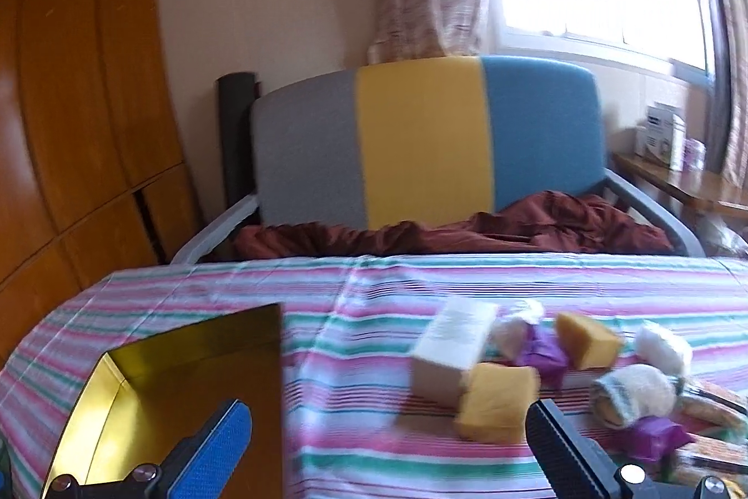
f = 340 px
Operator: What would you say the width of the white box @ (451, 342) is?
A) 2 centimeters
B) 10 centimeters
C) 3 centimeters
D) 5 centimeters
Robot: D
Operator: Which one is closer to the lens, the maroon cloth @ (550, 221) or the white box @ (451, 342), in this image?
A) the white box
B) the maroon cloth
Robot: A
